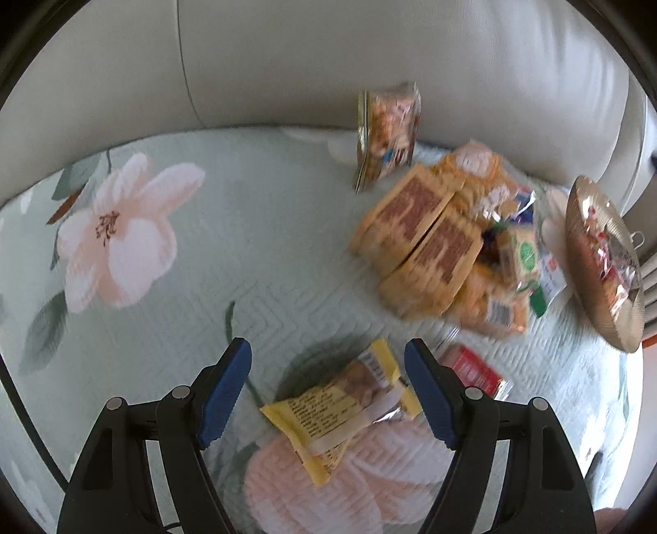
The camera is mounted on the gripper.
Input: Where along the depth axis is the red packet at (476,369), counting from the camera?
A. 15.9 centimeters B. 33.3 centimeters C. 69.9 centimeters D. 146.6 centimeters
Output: A. 15.9 centimeters
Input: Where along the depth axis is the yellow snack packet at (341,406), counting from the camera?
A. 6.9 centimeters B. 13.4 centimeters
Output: B. 13.4 centimeters
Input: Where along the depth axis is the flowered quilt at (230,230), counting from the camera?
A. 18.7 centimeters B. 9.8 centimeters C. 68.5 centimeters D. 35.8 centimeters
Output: A. 18.7 centimeters
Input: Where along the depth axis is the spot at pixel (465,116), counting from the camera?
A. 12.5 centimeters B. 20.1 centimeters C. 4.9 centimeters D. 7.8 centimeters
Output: B. 20.1 centimeters
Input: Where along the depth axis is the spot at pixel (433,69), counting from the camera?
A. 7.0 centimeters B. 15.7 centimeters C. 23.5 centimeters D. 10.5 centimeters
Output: B. 15.7 centimeters
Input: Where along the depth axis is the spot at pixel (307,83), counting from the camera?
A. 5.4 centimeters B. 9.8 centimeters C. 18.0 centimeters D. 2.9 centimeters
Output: C. 18.0 centimeters
